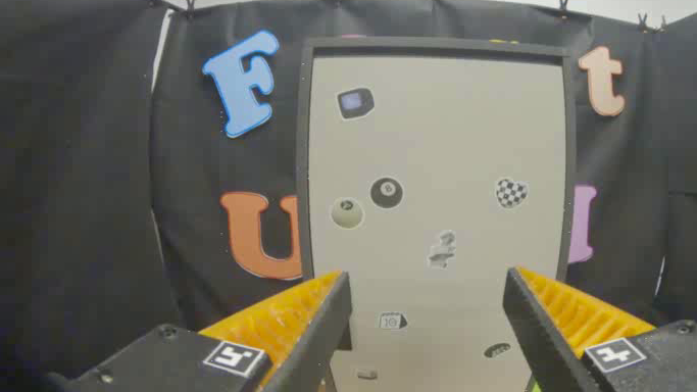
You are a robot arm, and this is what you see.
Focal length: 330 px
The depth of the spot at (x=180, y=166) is 93.6 cm.
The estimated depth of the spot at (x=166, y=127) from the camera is 93.0 cm.
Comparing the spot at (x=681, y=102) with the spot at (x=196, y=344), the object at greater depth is the spot at (x=681, y=102).
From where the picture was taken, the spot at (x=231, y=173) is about 91.6 cm away.
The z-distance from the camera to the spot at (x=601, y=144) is 80.4 cm.
